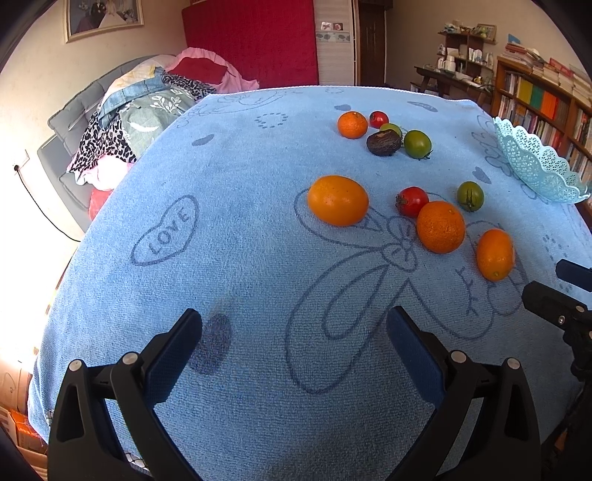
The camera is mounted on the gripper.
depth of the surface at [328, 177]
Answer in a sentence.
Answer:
It's about 157 millimeters away.
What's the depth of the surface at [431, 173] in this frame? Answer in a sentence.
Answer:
It's roughly 212 millimeters from the lens.
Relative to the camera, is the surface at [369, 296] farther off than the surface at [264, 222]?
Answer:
No.
